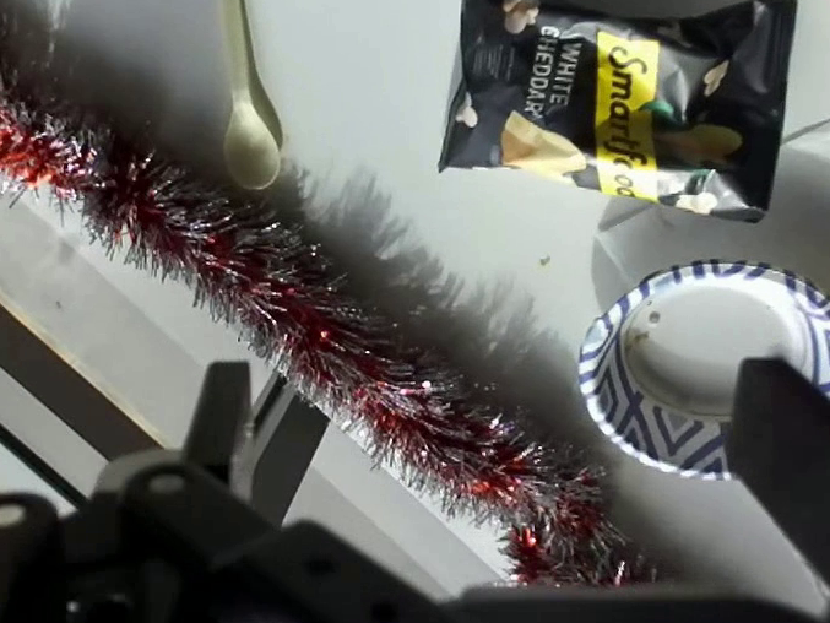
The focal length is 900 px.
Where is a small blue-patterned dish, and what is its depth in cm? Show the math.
Position in the image: (716, 313)
Opposite edges: (600, 427), (829, 298)
Size in the image = √((829 − 600)² + (427 − 298)²) = 263 px
Real size ≈ 14.0 cm
Depth = focal length × real size ÷ size in the image = 900 × 14.0 ÷ 263 = 47.9 cm
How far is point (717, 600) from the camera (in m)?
0.096
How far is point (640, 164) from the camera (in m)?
0.442
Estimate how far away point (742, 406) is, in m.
0.160
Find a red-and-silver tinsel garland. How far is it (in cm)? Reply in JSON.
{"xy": [34, 141], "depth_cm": 57.1}
